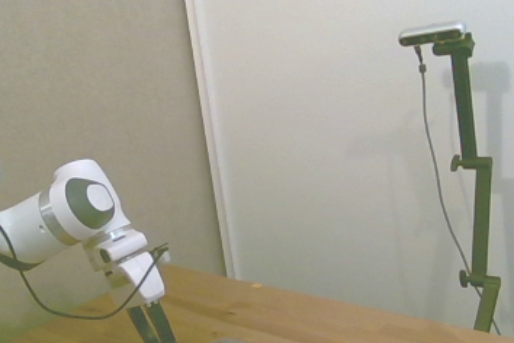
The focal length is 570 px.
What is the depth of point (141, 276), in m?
0.859
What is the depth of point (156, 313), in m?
0.895
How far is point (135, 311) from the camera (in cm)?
98.2
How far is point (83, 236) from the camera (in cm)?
84.2
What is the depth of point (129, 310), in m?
0.985
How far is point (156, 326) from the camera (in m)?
0.894
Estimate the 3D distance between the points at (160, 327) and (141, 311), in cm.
10.1
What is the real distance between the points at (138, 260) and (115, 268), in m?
0.046
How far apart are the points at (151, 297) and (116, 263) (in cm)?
7.6
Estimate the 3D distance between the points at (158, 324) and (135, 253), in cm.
11.8
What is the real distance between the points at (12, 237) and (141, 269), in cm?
19.1
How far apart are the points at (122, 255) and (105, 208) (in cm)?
7.5
